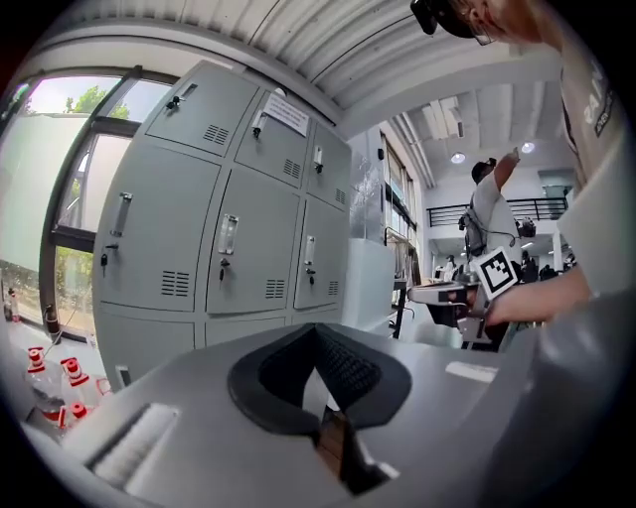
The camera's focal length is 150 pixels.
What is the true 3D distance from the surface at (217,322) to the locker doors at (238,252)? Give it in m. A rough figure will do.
0.21

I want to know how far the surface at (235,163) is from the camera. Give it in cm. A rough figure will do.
39

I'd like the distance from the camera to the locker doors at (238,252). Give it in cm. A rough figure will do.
40

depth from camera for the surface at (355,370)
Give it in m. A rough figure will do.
0.07

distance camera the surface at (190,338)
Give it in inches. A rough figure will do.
12

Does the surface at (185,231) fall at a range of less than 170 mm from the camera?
no

